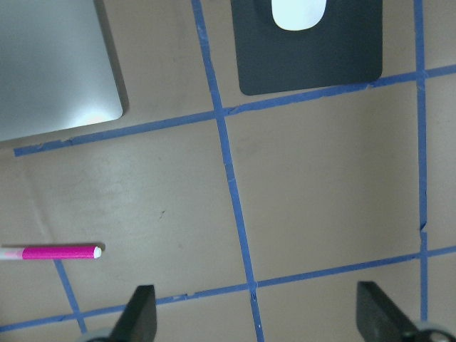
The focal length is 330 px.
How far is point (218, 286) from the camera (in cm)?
45.6
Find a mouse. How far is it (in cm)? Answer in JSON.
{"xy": [299, 12], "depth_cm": 34.9}
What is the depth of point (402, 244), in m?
0.445
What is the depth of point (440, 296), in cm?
47.2
